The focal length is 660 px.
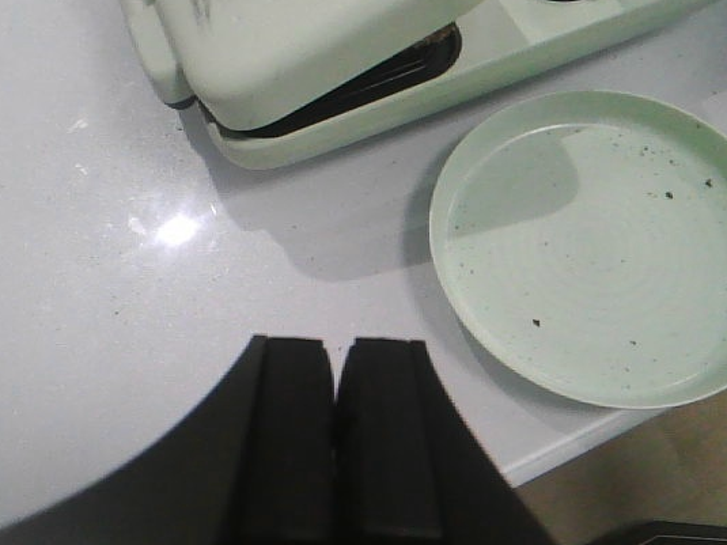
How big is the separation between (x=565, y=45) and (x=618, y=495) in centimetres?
90.7

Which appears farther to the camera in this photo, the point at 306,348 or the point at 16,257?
the point at 16,257

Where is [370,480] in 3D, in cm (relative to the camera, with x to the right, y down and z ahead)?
(0.1, 2.4, 7.9)

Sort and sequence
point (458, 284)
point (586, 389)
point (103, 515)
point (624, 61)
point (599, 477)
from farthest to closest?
point (599, 477), point (624, 61), point (458, 284), point (586, 389), point (103, 515)

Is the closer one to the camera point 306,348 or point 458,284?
point 306,348

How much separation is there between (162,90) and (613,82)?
0.900ft

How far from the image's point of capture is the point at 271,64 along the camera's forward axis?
30.1 centimetres

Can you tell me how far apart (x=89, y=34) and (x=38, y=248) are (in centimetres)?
16.4

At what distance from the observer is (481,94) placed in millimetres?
389

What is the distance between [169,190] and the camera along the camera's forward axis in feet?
1.316

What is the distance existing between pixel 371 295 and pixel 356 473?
11.46 inches

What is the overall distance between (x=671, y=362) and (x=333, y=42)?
231 mm

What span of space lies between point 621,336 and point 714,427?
907 mm

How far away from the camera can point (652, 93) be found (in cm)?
41.6

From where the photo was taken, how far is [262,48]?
30.2 centimetres

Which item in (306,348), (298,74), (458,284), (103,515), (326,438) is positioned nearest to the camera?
(103,515)

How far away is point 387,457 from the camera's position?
8.3cm

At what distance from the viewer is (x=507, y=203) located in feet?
1.263

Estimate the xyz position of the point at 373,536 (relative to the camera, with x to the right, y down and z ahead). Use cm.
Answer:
(0.1, 2.7, 7.1)

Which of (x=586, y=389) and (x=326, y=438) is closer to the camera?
(x=326, y=438)

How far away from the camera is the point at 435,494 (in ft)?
0.255

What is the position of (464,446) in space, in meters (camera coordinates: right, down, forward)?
(0.013, 0.022, 0.088)

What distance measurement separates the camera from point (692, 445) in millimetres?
1113
